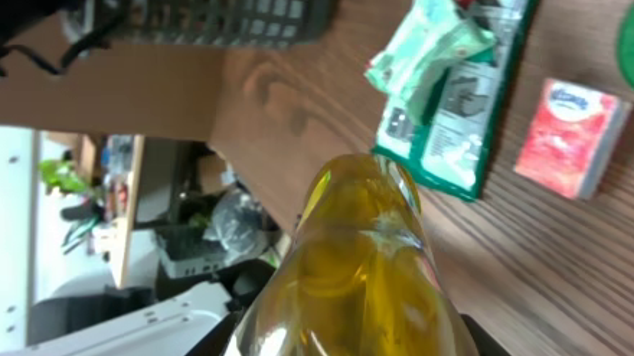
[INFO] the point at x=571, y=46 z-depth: 13.0 inches
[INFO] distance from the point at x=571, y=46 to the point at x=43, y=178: 95.8 inches
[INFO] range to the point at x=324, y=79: 24.0 inches
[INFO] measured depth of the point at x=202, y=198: 102.9 inches
